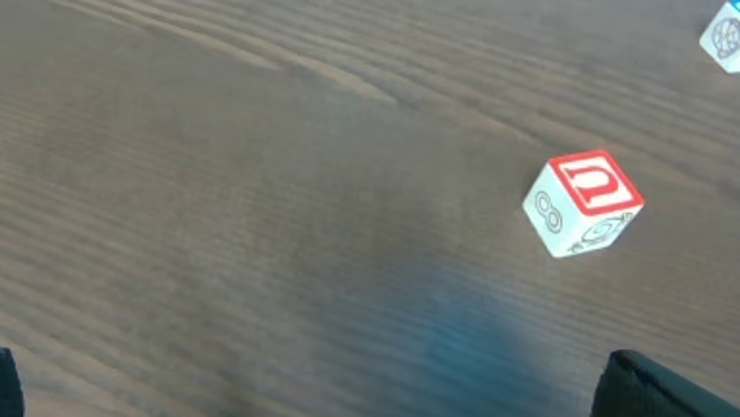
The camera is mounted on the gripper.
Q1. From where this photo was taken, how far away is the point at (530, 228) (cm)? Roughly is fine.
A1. 28

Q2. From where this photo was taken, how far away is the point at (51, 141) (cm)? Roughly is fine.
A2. 26

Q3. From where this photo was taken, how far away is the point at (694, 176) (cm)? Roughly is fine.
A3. 32

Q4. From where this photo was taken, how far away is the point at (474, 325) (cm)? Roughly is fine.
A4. 25

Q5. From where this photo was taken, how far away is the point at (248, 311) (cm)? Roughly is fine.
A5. 23

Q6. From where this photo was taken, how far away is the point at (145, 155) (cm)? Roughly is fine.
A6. 27

